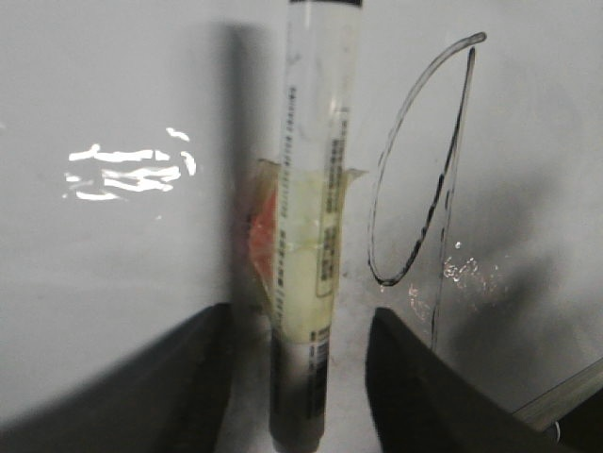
Say the move that gets the fingers lined up with the marker seen at (323, 25).
Answer:
0.2in to the right; 2.9in up
